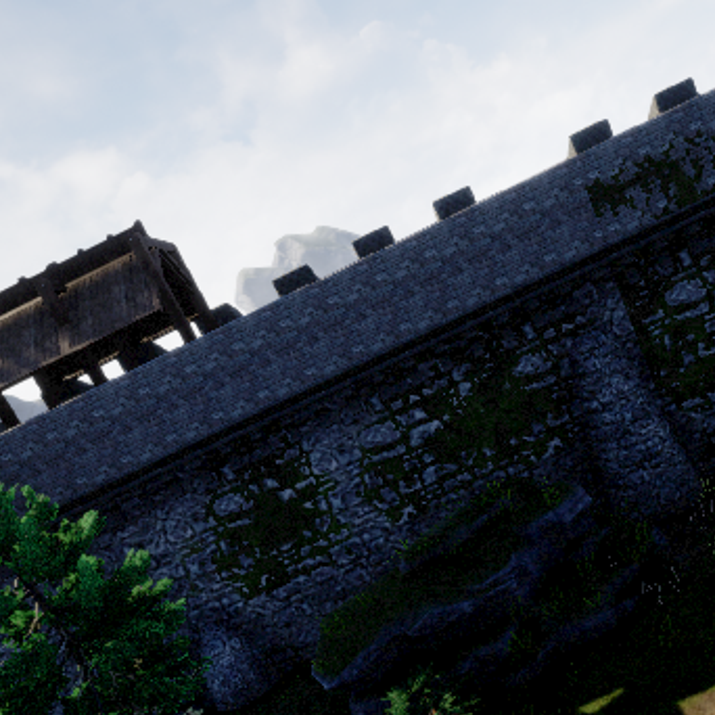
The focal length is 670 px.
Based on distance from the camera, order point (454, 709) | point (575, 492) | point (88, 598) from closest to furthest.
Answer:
point (454, 709) → point (88, 598) → point (575, 492)

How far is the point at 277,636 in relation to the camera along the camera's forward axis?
21118mm

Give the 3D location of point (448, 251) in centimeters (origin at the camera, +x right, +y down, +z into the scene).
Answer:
(269, -280, 1930)

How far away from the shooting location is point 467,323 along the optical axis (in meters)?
19.5

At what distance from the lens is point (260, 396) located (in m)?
20.1

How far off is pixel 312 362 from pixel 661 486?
10663 mm

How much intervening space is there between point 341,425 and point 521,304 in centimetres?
639

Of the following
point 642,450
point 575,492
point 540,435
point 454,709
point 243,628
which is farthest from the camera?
point 243,628

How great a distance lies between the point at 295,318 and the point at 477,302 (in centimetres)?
516

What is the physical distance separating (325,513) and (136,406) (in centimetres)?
619

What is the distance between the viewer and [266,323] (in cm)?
1992

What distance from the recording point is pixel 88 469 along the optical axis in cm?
2074

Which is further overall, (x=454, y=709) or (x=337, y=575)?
(x=337, y=575)

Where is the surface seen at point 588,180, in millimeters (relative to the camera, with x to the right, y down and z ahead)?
(6473, -4736, 18798)

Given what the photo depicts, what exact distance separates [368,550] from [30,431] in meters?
10.3

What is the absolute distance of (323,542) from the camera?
817 inches

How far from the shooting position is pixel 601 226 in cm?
1884

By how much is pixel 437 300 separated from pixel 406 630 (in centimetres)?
925

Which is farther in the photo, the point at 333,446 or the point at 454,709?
the point at 333,446

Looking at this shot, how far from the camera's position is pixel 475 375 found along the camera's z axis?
19.9 metres

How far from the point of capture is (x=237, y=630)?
21.2m

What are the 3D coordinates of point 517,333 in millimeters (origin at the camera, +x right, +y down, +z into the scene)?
(4833, -639, 19739)
